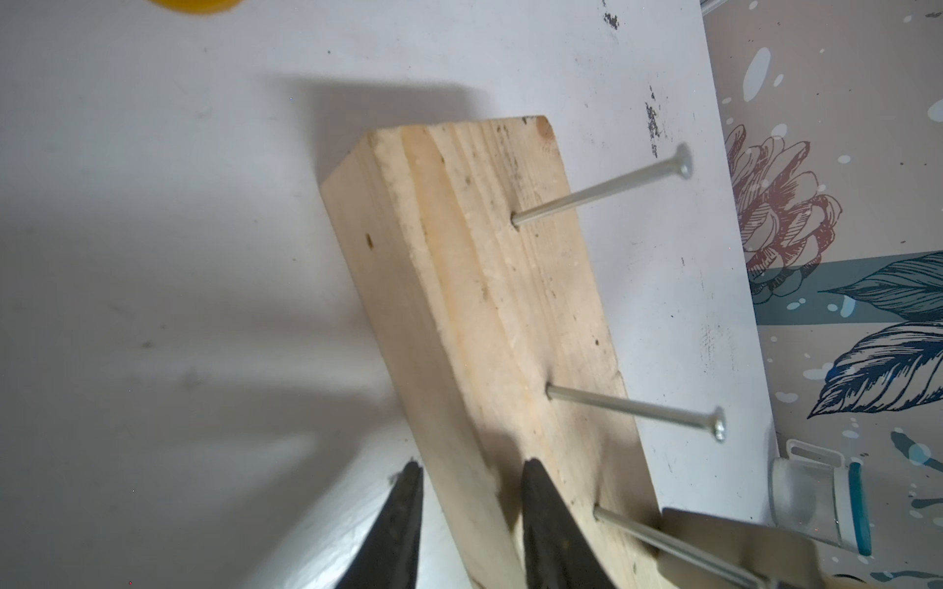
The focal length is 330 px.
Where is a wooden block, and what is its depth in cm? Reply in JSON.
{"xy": [479, 295], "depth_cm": 9.4}
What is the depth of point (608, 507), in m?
0.12
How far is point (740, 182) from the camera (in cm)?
54.1
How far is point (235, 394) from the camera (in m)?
0.09
